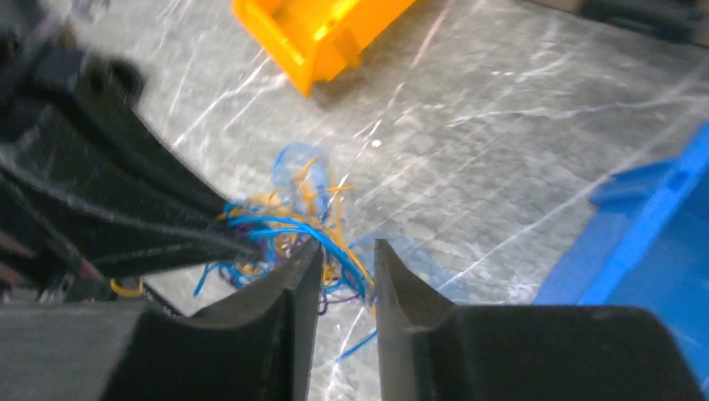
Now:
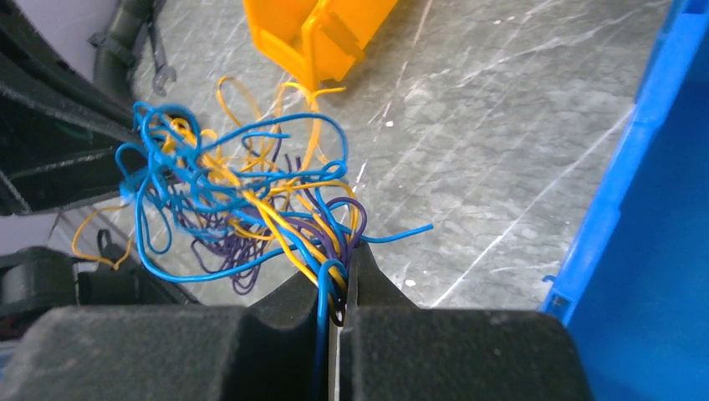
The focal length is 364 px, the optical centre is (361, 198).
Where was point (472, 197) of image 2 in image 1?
[444, 234]
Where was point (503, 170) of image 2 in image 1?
[475, 216]
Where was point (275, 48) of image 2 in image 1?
[263, 29]
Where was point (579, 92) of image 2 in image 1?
[550, 164]
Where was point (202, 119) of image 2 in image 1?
[149, 70]
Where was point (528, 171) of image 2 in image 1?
[495, 222]
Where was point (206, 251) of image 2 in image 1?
hidden
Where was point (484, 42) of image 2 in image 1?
[480, 89]
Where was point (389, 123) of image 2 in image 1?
[375, 142]
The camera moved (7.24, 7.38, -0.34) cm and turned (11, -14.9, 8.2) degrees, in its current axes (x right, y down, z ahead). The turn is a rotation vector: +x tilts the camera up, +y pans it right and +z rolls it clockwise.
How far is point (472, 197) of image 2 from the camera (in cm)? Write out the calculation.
Match in image 1: (444, 234)
Lens distortion: small
Corrected for the turn = (444, 234) rotated by (-11, 14.9, -8.2) degrees = (569, 293)
Disparity in x = 569 − 472 = 97 px
Pixels from centre = 569 − 361 = 208 px
Depth = (focal length × move right − pixels from centre × move ahead) / disparity = (364 × 7.24 − 208 × (-0.34)) / 97 = (2635.36 − (-70.72)) / 97 = 2706.08 / 97 = 27.9 cm
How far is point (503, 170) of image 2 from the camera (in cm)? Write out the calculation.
Match in image 1: (475, 216)
Lens distortion: small
Corrected for the turn = (475, 216) rotated by (-11, 14.9, -8.2) degrees = (603, 268)
Disparity in x = 603 − 503 = 100 px
Pixels from centre = 603 − 361 = 242 px
Depth = (focal length × move right − pixels from centre × move ahead) / disparity = (364 × 7.24 − 242 × (-0.34)) / 100 = (2635.36 − (-82.28)) / 100 = 2717.64 / 100 = 27.2 cm
